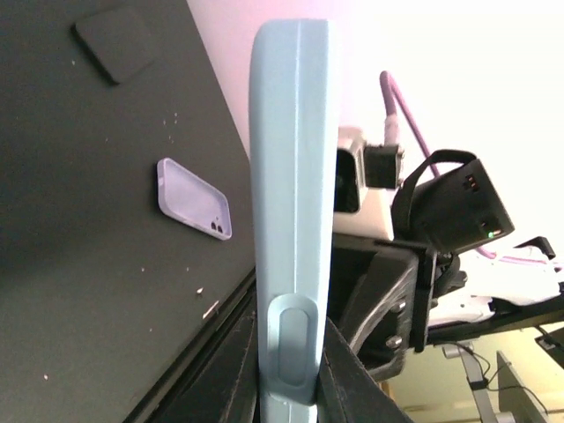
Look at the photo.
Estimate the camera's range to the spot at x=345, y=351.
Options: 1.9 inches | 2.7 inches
2.7 inches
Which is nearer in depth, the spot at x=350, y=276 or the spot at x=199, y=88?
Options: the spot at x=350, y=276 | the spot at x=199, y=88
the spot at x=350, y=276
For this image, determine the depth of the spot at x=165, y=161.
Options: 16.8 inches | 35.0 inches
16.8 inches
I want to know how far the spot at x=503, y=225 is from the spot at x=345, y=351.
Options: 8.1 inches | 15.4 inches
8.1 inches
